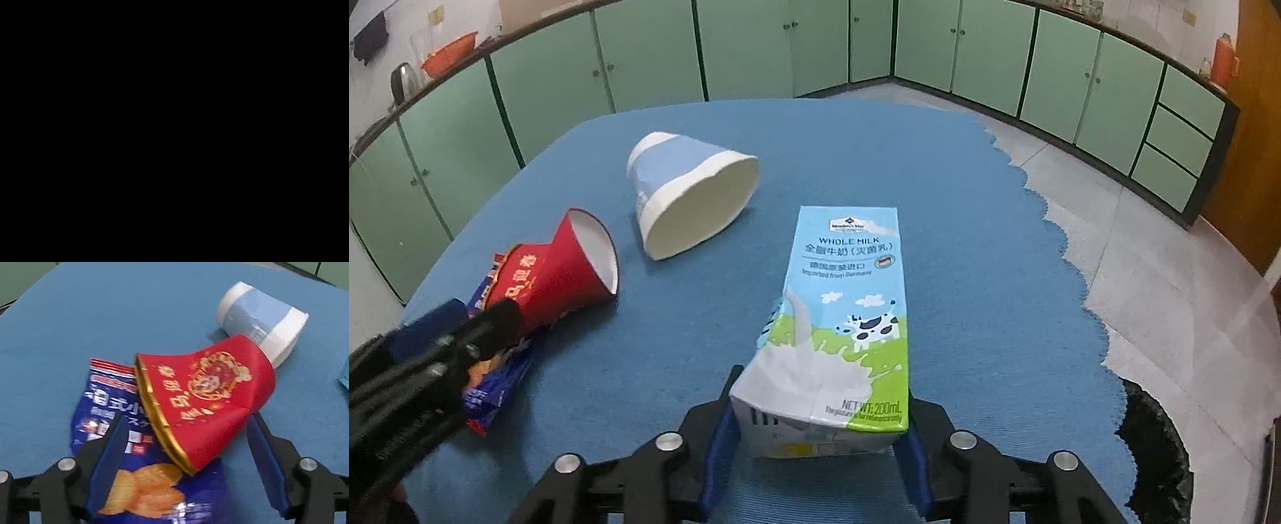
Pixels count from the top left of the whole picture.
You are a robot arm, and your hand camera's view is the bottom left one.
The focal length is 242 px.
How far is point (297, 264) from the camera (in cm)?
193.9
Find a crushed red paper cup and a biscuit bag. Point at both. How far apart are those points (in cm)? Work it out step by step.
Crushed red paper cup: at (207, 396), depth ≈ 14.7 cm
Biscuit bag: at (148, 487), depth ≈ 11.2 cm
Difference in the image plane ≈ 5.5 cm
Depth difference = 14.7 - 11.2 = 3.5 cm
Distance = √(difference in the image plane² + depth difference²) = √(5.5² + 3.5²) = 6.5 cm
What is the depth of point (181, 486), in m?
0.115
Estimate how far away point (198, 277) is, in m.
0.344
